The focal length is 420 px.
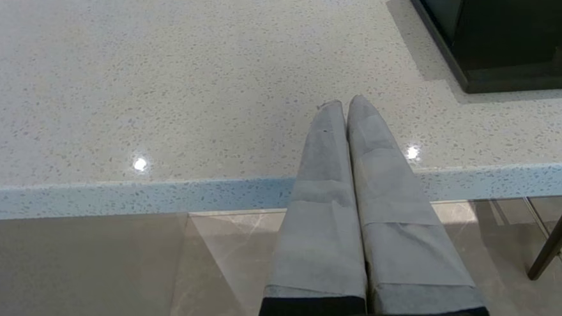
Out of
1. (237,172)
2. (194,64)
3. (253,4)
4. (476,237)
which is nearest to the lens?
(237,172)

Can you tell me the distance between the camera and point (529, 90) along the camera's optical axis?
0.376 metres

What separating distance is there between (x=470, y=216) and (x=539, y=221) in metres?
0.212

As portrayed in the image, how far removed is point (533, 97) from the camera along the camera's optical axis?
370 millimetres

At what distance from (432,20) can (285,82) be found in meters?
0.186

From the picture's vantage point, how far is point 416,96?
1.237 ft

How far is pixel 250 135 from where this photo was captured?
34.9cm

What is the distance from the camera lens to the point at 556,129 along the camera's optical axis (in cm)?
33.7

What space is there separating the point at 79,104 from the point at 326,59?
0.788ft

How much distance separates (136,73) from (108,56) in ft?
0.160

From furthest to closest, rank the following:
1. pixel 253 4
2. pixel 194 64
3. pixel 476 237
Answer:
1. pixel 476 237
2. pixel 253 4
3. pixel 194 64

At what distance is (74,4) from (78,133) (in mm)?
263

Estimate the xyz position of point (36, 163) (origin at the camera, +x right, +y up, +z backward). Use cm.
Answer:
(-19.2, -0.4, -33.9)

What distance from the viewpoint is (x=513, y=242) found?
1.245 meters

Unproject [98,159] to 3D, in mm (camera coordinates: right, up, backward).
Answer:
(-144, -1, -338)

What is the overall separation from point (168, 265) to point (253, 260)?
0.255m

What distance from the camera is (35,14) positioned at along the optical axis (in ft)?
1.705

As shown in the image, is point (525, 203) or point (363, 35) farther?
point (525, 203)

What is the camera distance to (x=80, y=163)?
1.106 ft

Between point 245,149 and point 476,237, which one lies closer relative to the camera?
point 245,149

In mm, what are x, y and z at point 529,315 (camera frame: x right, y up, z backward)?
(680, -429, -1103)

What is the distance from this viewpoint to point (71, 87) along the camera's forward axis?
0.407 meters

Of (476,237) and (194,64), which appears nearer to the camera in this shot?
(194,64)
